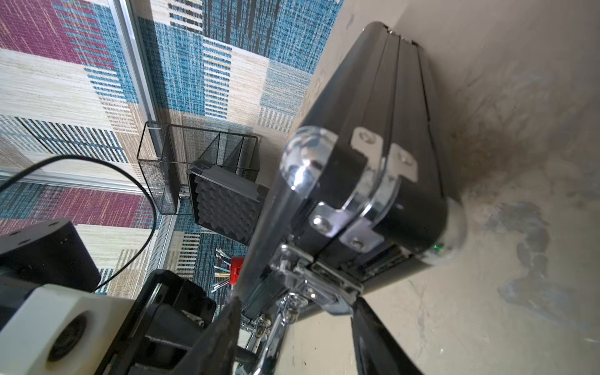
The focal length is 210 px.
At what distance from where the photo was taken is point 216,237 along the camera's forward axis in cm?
90.8

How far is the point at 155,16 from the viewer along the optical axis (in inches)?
16.32

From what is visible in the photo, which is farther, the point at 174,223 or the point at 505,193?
the point at 174,223

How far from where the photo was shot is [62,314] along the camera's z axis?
0.307 feet

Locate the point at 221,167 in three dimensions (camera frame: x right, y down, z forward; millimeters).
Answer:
(-192, -46, 539)

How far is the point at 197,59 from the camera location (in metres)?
0.49

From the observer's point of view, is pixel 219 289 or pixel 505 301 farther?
pixel 219 289

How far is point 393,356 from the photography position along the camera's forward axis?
2.44 inches

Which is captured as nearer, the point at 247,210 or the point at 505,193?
the point at 505,193

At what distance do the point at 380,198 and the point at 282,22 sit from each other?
48.7 cm

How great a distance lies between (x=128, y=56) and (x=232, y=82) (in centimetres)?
21.1

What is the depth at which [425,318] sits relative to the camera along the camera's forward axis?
171 millimetres

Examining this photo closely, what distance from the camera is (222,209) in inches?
25.57

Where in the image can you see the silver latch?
(322,292)

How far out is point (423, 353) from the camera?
16.9cm

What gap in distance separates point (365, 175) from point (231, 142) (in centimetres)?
65.8

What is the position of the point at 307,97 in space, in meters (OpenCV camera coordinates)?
(0.027, -0.208, 0.527)

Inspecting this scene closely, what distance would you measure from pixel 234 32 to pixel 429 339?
0.56m
